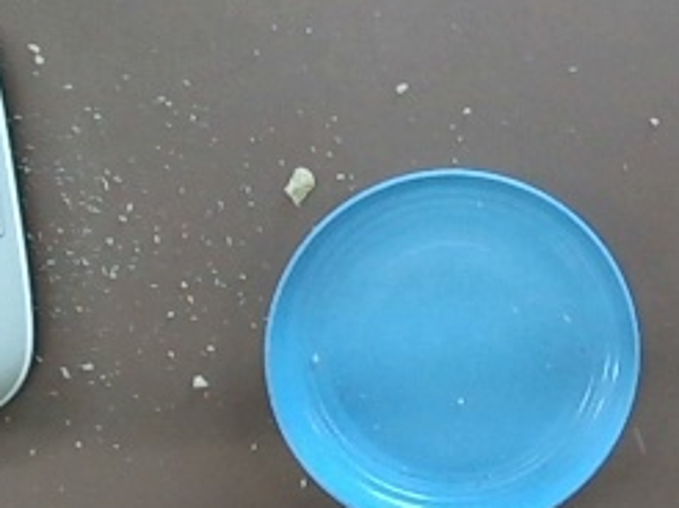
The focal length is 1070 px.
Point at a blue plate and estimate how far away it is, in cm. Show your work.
Pixel: (451, 352)
Opposite edges: (266, 354), (638, 354)
Span in the image = 638 − 266 = 372 px
True span ≈ 19.9 cm
Distance from the camera = focal length × true span / span in the image = 1070 × 19.9 / 372 = 57.2 cm
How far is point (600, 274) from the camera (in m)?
0.571
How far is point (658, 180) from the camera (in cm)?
58.2
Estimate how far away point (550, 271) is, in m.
0.576
